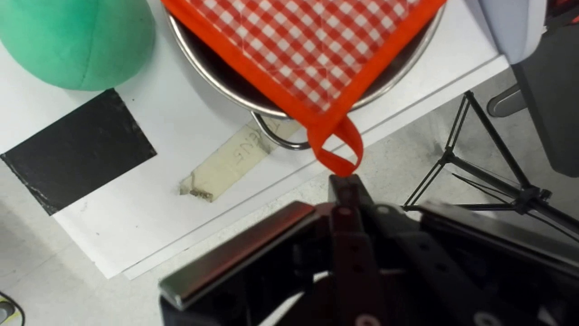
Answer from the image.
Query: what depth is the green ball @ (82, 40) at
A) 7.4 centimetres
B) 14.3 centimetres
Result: B) 14.3 centimetres
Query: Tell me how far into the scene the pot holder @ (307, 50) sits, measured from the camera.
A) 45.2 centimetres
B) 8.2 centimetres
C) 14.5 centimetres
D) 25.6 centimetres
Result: C) 14.5 centimetres
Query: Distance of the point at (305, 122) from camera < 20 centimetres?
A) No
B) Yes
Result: B) Yes
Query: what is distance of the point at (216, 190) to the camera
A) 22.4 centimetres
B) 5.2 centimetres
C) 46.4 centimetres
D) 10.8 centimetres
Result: A) 22.4 centimetres
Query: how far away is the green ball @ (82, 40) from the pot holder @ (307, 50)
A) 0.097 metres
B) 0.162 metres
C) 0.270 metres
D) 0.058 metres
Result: A) 0.097 metres
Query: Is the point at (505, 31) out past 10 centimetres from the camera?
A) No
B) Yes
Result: B) Yes
